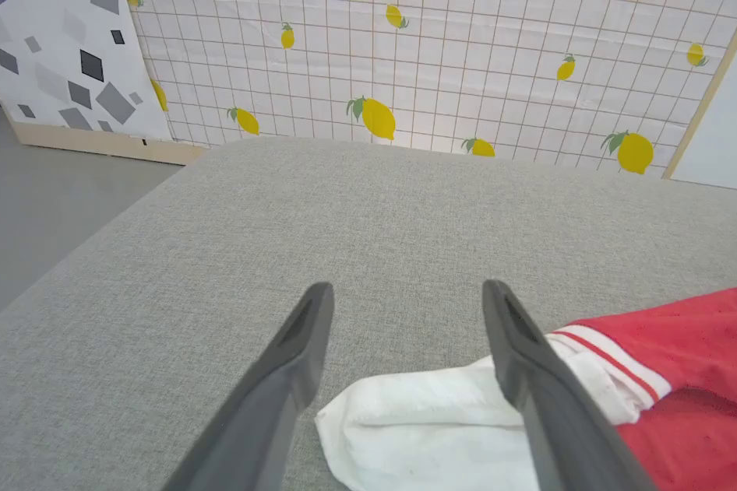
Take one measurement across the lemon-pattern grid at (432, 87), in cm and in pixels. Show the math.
Actual size ≈ 122.6 cm
Endpoints: (156, 87), (707, 87)
Size in the image = 707 - 156 = 551 px
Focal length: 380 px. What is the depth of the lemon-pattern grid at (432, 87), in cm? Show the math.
Depth = focal length · actual size / size in the image = 380 · 122.6 / 551 = 84.6 cm
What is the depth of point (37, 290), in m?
0.24
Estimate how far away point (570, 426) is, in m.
0.06
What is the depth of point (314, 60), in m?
0.82
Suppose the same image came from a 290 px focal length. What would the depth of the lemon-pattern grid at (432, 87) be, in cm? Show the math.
Depth = focal length · actual size / size in the image = 290 · 122.6 / 551 = 64.5 cm
